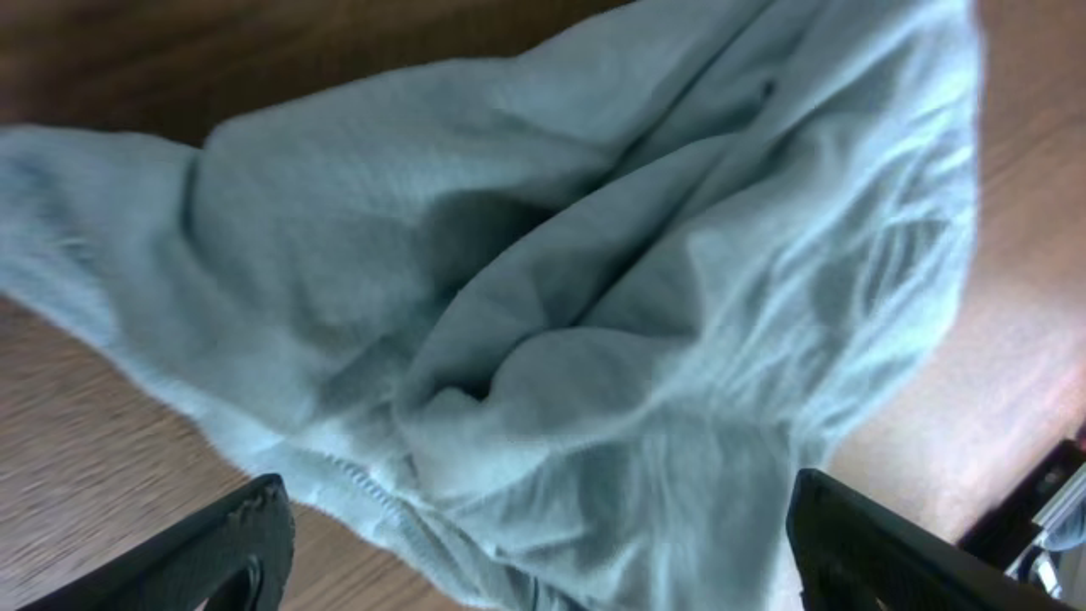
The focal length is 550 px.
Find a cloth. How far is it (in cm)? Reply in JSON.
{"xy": [526, 294], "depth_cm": 10.9}
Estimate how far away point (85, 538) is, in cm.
12.6
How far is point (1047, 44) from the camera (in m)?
0.261
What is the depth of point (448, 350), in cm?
10.5
